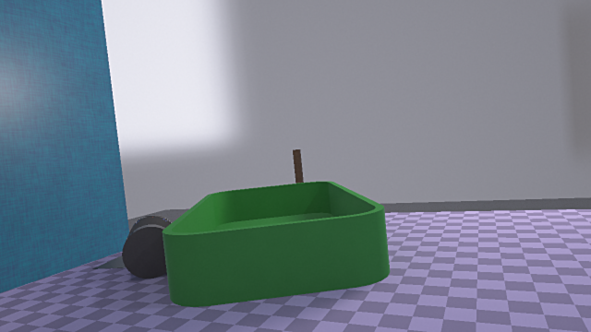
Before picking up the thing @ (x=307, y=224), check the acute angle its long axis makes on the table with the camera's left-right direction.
86 deg
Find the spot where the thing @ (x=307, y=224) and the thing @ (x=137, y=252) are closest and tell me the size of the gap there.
0.5 centimetres
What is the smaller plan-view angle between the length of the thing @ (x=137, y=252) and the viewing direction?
18 deg
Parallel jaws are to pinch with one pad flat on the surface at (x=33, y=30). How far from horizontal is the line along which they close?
0 deg
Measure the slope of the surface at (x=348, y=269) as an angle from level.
90 deg
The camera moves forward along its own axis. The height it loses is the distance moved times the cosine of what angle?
87 deg
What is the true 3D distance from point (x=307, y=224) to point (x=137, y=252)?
19.7 centimetres
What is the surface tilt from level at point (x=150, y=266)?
90 deg
